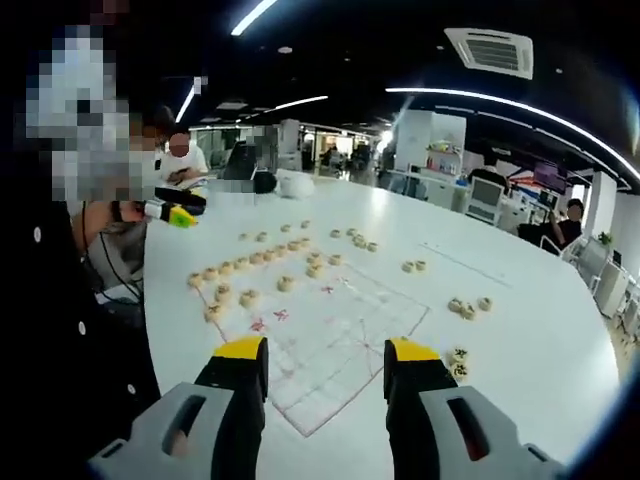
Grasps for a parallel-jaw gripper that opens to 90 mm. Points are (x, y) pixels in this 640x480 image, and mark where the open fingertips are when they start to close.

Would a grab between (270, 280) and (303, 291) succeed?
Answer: Yes

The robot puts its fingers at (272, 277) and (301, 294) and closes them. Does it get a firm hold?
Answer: Yes

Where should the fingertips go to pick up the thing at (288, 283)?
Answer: [[271, 285], [301, 285]]

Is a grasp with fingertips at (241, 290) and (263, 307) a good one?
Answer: Yes

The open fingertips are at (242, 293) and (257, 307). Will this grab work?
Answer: Yes

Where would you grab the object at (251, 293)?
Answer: [[239, 293], [258, 307]]

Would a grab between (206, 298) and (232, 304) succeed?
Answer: No

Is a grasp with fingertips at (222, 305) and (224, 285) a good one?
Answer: Yes

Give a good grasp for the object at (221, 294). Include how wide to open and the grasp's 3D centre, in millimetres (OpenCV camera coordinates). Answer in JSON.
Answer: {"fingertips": [[208, 298], [238, 291]], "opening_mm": 48, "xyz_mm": [-148, 78, 271]}

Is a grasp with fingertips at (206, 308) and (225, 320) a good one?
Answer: Yes

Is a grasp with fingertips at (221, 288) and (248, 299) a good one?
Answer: No

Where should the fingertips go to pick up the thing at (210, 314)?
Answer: [[200, 304], [231, 325]]

